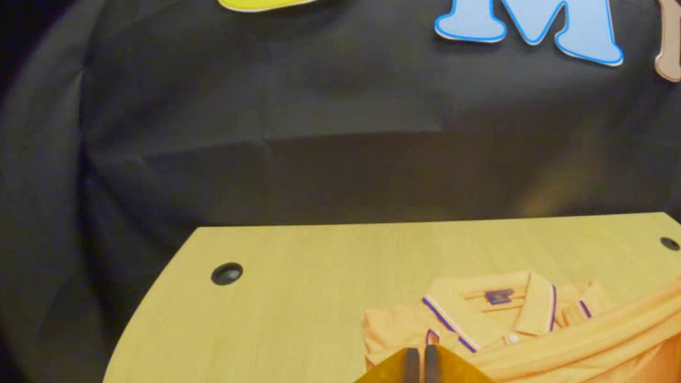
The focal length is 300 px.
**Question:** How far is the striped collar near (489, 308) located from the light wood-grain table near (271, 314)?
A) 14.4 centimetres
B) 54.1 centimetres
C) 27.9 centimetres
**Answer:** C)

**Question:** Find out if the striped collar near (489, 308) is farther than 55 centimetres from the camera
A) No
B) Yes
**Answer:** A)

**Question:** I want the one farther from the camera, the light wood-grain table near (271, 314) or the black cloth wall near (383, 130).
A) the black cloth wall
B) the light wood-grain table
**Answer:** A)

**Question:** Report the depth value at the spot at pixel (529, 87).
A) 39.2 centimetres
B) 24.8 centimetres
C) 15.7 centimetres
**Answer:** A)

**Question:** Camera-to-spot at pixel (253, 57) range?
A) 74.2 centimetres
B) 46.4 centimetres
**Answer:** B)

